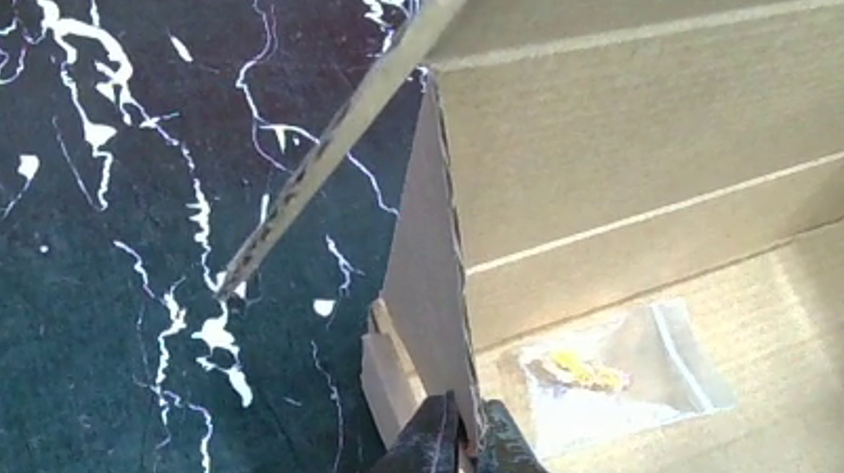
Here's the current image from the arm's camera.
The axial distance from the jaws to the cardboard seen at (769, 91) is 48 millimetres.
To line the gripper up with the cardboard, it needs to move 56 millimetres right.
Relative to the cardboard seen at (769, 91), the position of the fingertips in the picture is lower.
